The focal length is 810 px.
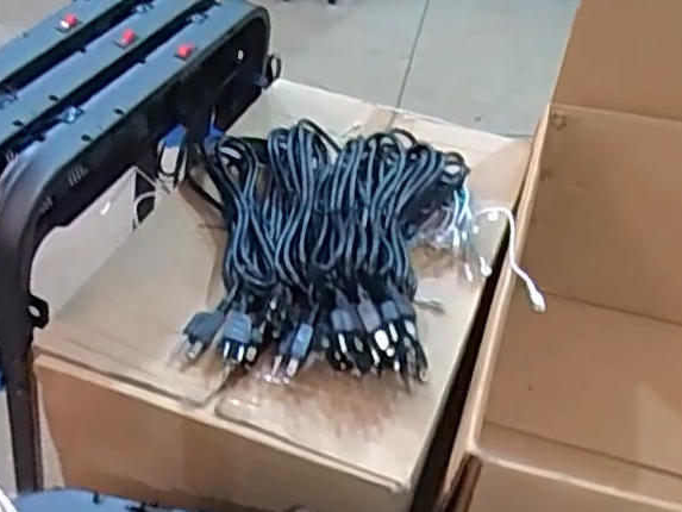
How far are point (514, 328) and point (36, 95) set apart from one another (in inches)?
24.21

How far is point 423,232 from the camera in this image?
0.846m

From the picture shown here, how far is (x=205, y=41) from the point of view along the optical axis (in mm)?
848

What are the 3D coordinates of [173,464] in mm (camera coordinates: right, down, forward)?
(-145, 181, 697)

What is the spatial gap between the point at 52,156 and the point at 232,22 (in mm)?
293

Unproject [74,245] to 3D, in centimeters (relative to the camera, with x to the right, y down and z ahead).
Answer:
(-58.5, -2.2, 176.0)

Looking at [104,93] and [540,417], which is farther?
[540,417]

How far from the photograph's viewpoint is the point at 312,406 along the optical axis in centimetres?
67.9

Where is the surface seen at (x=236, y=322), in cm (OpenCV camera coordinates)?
(-9.4, 5.9, 72.2)

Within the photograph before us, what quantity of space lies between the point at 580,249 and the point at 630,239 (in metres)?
0.065

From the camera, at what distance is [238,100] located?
1.096 metres

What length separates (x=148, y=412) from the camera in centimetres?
66.5

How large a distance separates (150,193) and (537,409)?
57.5cm

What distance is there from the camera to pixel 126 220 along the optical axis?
5.916ft

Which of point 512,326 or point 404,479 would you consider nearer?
point 404,479

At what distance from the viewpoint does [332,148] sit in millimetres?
934

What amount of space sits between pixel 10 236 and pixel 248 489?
0.292 meters

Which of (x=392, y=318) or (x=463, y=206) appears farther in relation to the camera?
(x=463, y=206)

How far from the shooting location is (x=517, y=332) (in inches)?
40.10

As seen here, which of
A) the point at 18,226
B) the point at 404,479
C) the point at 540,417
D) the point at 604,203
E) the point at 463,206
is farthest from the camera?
the point at 604,203

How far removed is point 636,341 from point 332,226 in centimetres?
53.7

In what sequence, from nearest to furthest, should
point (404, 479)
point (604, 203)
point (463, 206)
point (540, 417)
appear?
point (404, 479) → point (463, 206) → point (540, 417) → point (604, 203)

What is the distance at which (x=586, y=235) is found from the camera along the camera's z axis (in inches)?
43.62
